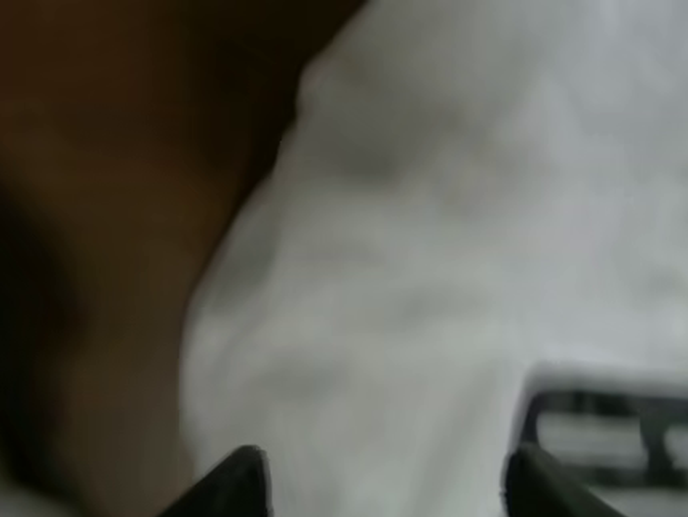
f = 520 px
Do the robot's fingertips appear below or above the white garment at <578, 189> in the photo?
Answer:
The robot's fingertips appear below the white garment at <578, 189> in the photo.
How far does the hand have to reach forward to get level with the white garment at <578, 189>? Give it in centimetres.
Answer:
Estimated 10.1 centimetres.
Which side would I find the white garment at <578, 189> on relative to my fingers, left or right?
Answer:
Easy: right.
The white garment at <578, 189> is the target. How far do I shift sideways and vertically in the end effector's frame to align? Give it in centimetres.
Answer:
The gripper should go 6.5 centimetres to the right and 2.5 centimetres up.
